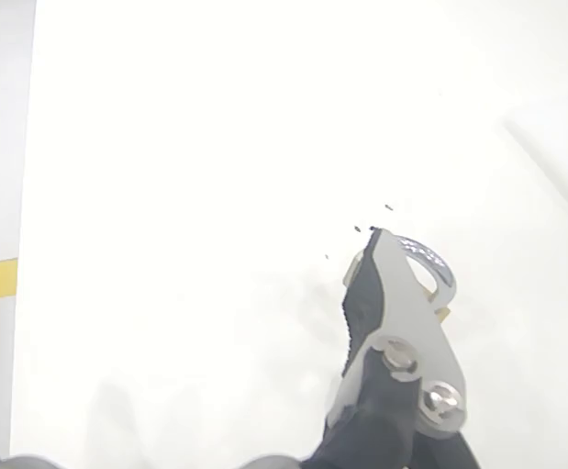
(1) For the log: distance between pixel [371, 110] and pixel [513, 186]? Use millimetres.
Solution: About 108 mm
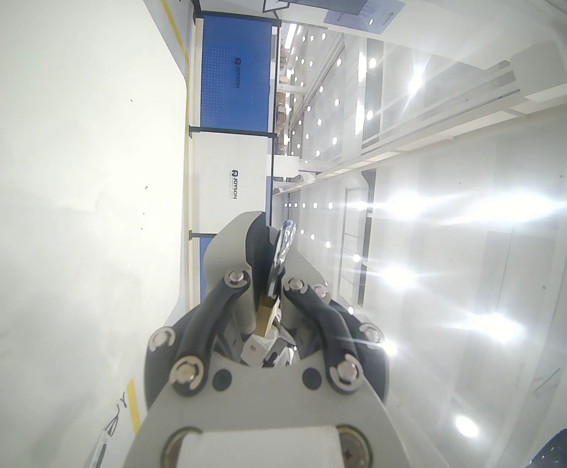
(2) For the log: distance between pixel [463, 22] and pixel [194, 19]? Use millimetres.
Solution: About 3538 mm
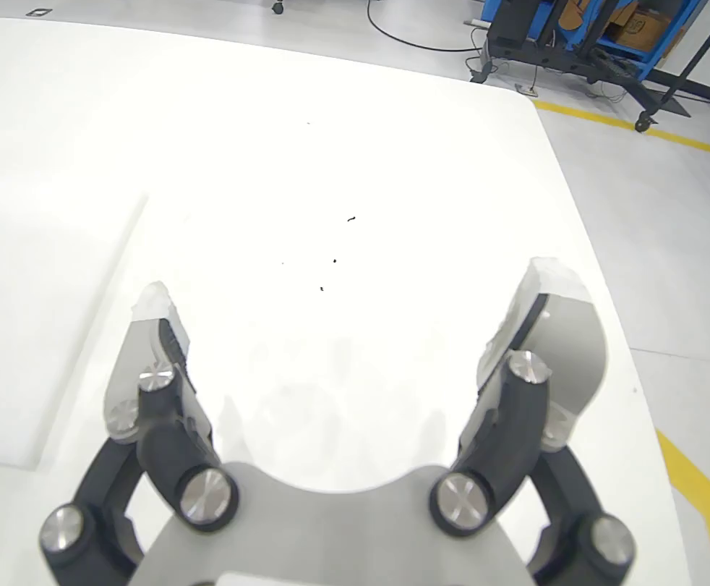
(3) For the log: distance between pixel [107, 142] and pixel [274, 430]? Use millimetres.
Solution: About 298 mm
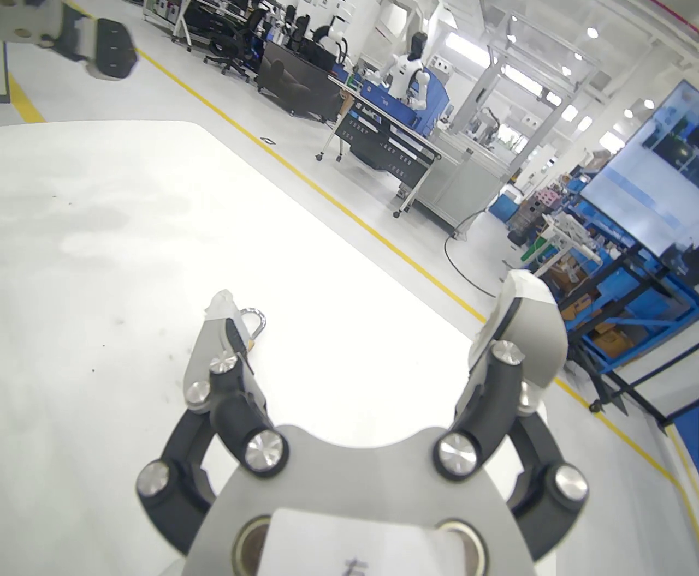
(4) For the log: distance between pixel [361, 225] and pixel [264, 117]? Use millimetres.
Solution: About 2089 mm
